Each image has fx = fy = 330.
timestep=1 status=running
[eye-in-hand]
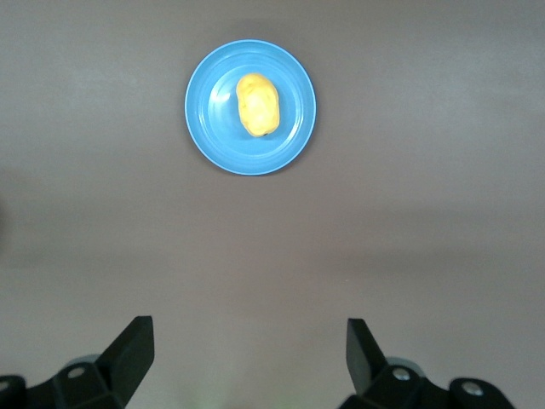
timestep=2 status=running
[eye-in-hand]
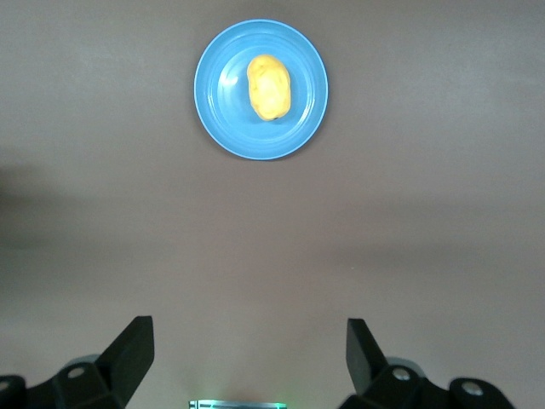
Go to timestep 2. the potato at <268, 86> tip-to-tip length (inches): 3.6
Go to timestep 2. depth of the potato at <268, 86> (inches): 18.1
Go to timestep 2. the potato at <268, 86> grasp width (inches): 2.3
